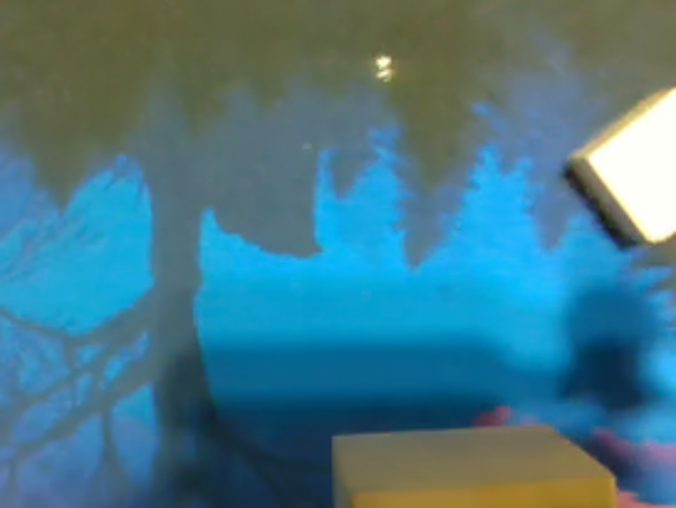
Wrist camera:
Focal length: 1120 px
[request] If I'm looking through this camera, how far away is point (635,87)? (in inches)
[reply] Somewhere near 12.9 inches.
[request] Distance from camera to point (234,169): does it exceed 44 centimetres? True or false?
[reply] False.
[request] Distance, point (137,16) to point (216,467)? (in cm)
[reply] It's about 13.5 centimetres.
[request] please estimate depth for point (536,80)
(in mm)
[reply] 328 millimetres, roughly.
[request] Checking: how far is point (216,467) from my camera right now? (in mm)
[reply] Somewhere near 333 millimetres.
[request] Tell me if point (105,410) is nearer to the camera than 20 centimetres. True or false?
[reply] False.
